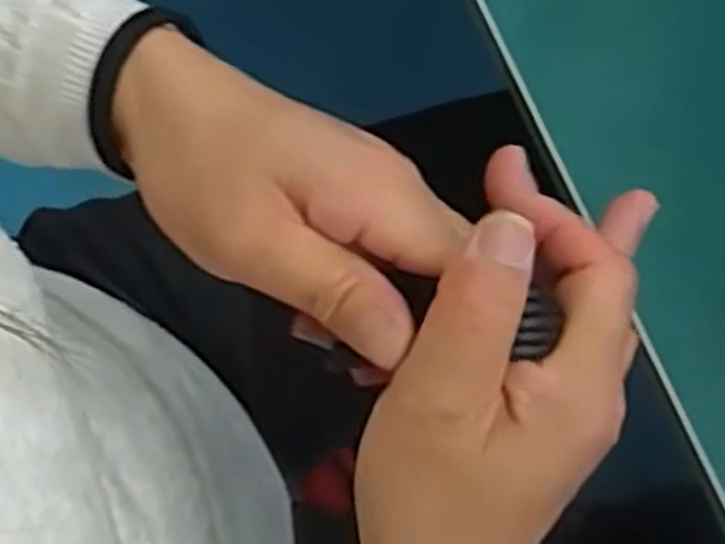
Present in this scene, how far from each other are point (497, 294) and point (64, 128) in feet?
0.470

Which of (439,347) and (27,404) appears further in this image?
(439,347)

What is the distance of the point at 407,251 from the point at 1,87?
131 millimetres

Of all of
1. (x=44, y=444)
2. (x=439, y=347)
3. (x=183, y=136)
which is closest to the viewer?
(x=44, y=444)

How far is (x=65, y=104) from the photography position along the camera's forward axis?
11.55 inches

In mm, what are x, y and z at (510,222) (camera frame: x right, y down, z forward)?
(38, -13, 247)

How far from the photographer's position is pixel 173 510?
0.317m

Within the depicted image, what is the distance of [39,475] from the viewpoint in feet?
0.680

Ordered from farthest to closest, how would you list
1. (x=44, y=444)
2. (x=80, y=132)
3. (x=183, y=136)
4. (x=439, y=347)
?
(x=80, y=132) > (x=183, y=136) > (x=439, y=347) > (x=44, y=444)

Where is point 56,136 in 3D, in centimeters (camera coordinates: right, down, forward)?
(-9.2, -4.1, 30.4)

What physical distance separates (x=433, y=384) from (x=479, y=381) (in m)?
0.012

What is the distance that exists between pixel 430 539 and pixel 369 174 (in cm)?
9.8

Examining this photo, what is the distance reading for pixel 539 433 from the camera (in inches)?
9.76

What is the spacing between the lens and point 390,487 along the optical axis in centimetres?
24.9

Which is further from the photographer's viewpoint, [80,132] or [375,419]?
[80,132]

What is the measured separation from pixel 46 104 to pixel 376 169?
103 millimetres

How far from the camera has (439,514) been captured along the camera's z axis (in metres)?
0.244

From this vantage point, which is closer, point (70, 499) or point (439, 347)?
point (70, 499)

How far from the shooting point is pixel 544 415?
24.8 cm

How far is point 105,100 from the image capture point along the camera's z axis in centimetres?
28.9

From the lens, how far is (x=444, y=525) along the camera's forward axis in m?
0.244

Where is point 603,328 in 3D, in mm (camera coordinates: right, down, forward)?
(65, 15, 254)

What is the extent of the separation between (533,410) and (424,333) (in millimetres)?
35
